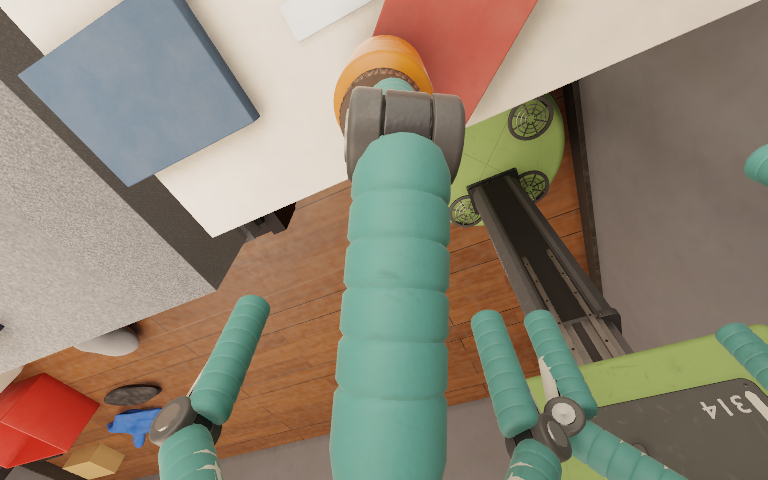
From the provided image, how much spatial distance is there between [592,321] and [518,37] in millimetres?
514

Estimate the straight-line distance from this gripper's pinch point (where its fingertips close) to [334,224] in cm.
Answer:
145.0

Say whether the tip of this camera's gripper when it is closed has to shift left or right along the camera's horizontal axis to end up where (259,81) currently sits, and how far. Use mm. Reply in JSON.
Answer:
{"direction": "left", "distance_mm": 154}

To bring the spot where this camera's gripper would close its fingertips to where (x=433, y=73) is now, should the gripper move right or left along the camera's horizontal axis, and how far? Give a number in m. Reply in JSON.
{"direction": "right", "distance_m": 0.058}

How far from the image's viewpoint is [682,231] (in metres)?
0.871

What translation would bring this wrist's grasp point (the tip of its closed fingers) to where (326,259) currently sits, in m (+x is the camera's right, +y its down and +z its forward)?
(-0.283, 0.089, 1.550)

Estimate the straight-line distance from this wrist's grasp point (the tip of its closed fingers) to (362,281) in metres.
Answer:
0.091

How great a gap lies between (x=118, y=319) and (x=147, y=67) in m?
1.004

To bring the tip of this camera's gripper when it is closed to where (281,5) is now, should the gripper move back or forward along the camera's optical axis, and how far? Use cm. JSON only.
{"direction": "forward", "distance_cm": 24.6}

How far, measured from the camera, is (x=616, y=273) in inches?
55.85

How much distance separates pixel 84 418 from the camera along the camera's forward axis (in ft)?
7.682

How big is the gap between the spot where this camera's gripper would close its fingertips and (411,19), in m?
0.320

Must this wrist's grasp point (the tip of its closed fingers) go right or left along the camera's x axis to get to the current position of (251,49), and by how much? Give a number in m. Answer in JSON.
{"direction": "left", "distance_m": 0.156}

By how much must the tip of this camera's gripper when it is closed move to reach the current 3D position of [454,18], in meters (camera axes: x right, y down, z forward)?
(0.075, -0.234, 0.216)

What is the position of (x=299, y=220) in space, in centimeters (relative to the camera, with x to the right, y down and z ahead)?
(-38.6, -8.9, 154.8)

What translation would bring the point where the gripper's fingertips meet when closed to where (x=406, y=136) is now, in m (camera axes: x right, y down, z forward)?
(0.006, -0.021, -0.087)

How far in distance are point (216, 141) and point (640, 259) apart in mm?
1323

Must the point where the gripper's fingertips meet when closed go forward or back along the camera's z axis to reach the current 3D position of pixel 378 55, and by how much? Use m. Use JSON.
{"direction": "forward", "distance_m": 0.142}

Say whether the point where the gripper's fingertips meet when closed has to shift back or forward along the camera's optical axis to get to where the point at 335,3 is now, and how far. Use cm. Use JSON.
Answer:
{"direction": "forward", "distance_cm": 24.5}

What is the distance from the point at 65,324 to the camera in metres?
1.093
